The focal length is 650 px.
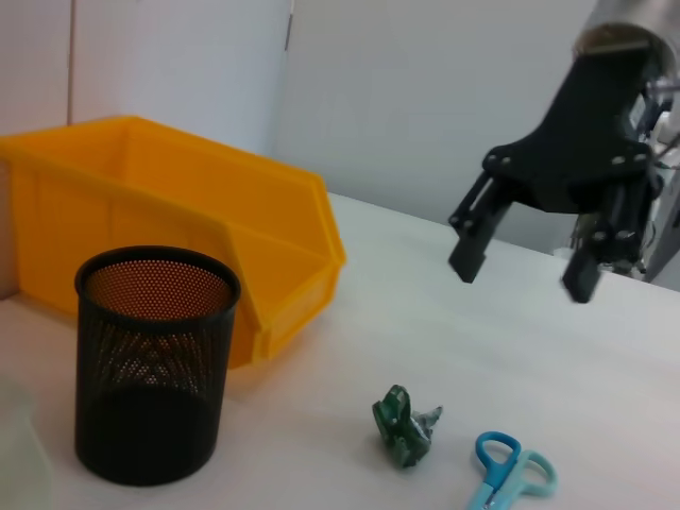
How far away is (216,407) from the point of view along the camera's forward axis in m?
0.356

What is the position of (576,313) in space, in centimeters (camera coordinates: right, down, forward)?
(24.2, 5.6, 64.6)

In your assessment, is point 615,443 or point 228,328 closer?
point 228,328

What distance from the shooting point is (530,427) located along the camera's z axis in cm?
45.7

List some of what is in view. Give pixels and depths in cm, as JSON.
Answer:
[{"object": "pen holder", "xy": [154, 361], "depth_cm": 31.3}]

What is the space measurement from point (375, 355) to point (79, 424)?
0.231 m

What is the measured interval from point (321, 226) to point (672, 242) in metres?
1.729

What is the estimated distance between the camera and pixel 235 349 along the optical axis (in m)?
0.409

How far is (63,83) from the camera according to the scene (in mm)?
477

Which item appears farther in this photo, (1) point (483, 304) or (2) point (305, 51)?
(2) point (305, 51)

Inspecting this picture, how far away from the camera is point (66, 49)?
469 millimetres

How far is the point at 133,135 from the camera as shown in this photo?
54.1 cm

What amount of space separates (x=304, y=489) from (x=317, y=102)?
590 mm

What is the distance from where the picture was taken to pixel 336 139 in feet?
2.830

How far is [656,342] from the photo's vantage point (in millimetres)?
619

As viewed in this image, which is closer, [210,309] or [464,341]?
[210,309]

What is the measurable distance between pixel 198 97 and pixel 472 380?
39.3 cm

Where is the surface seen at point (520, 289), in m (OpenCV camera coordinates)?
(0.194, 0.033, 0.673)
